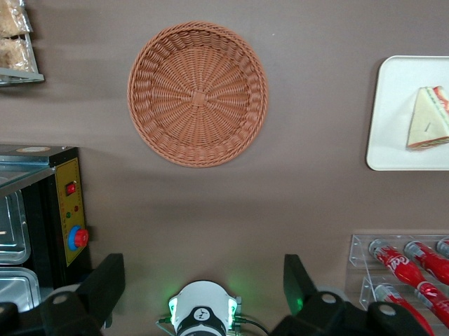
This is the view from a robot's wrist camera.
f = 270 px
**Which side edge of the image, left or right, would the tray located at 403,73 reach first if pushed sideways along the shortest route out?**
Right

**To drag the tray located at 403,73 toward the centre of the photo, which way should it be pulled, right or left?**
Left

